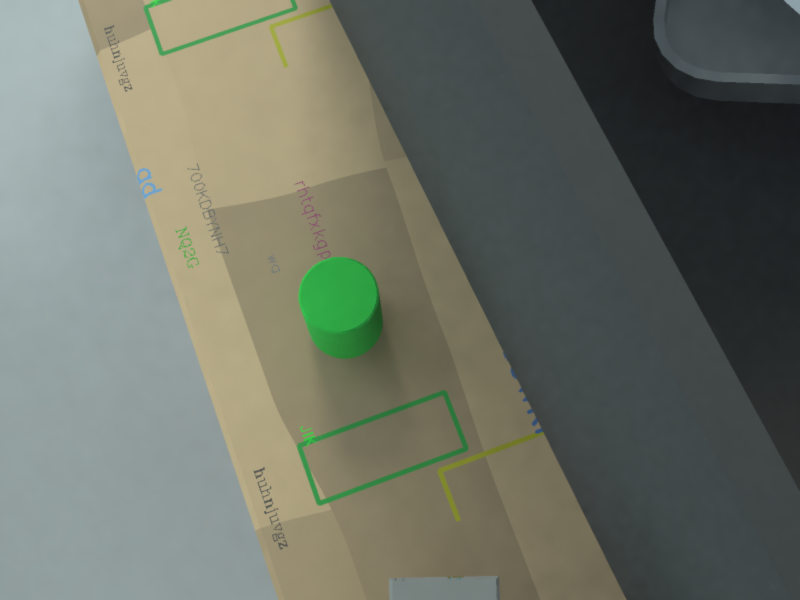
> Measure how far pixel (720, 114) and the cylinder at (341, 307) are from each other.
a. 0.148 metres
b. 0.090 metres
a
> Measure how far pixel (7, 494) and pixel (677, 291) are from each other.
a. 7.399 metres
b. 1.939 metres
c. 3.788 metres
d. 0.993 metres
d
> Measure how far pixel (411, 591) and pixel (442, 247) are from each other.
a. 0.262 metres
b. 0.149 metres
b
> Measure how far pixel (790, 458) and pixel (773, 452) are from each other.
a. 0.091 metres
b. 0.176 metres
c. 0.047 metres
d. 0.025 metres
b
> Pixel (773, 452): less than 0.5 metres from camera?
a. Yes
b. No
a
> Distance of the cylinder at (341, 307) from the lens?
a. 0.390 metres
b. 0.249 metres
a
